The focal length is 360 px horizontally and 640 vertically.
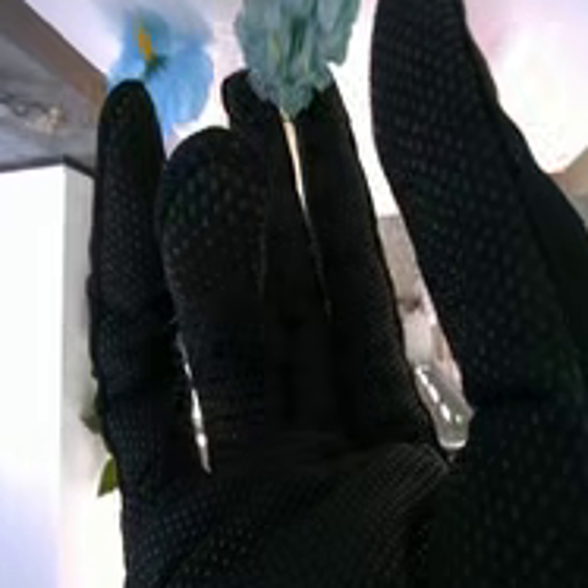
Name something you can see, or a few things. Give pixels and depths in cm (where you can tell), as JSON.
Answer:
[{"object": "blue flower", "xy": [165, 67], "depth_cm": 15.4}, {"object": "teal flower", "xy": [300, 17]}]

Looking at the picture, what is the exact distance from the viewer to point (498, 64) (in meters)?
0.177

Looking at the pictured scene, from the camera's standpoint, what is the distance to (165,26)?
0.507 ft

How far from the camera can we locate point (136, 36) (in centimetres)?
15.7

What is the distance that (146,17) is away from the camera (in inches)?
5.94

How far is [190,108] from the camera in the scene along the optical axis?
0.158m

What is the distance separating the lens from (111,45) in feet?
0.533

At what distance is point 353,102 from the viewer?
0.661 ft
